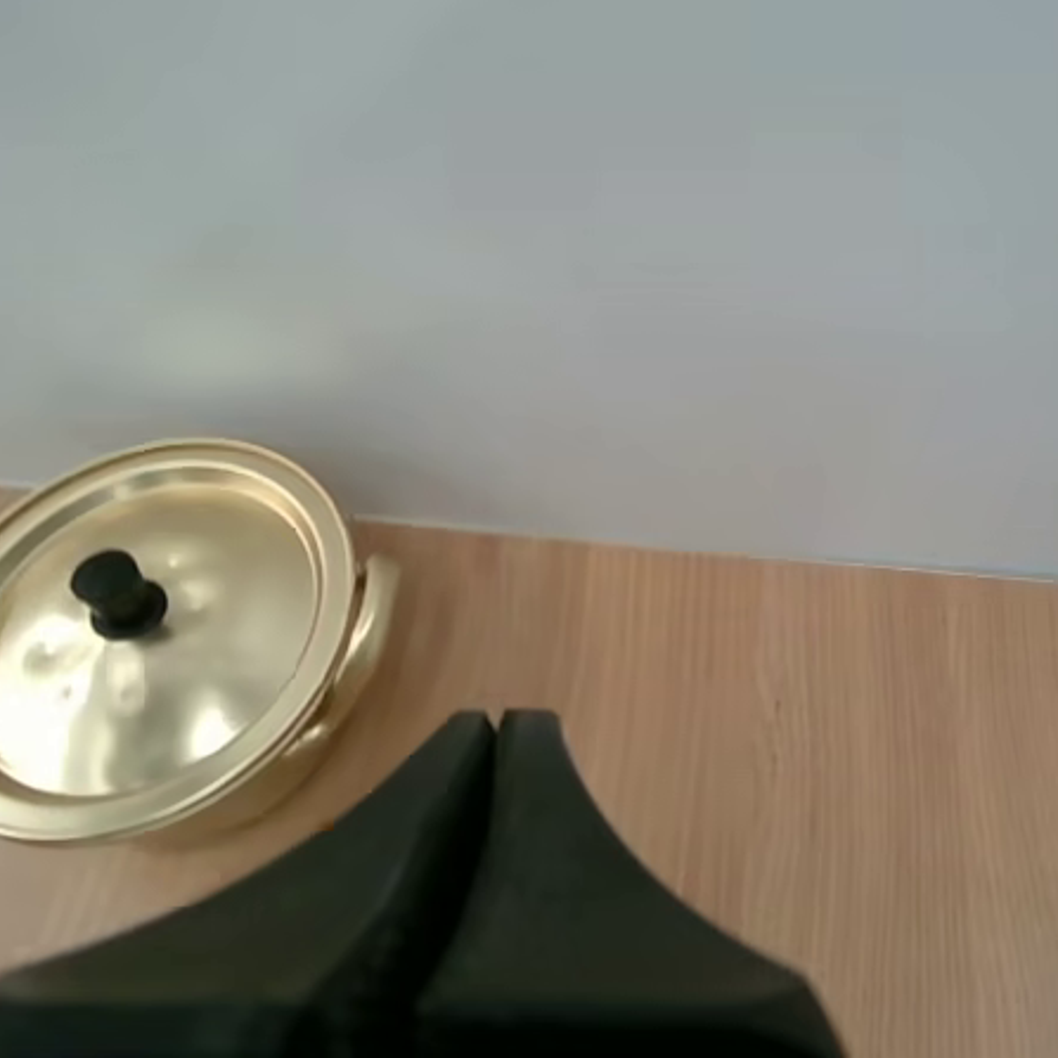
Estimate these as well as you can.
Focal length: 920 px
Does the pot at (143, 654) have to move left or right to be centred horizontally in the picture?
right
Is the measured width of the black knob above 1 centimeter? Reply YES or NO.
YES
Say right or left: which way should the black knob move to be centred horizontally in this photo?
right
